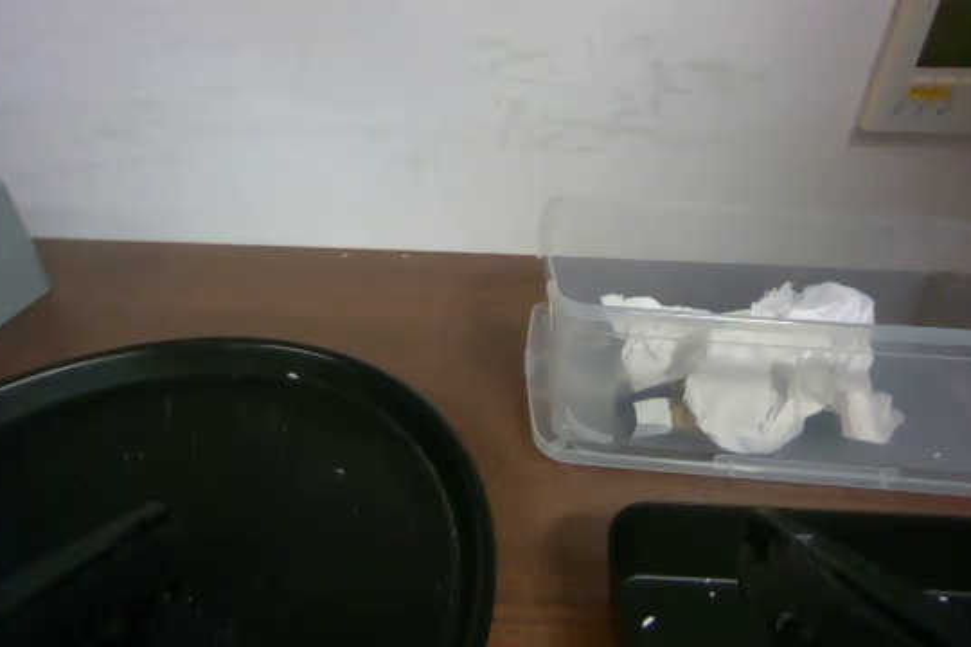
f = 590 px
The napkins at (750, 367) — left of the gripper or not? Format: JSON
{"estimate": false}
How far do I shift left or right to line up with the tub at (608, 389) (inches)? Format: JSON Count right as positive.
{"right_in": 3.3}
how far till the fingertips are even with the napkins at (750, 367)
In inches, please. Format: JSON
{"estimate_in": 7.7}
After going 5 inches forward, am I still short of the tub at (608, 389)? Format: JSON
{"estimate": true}
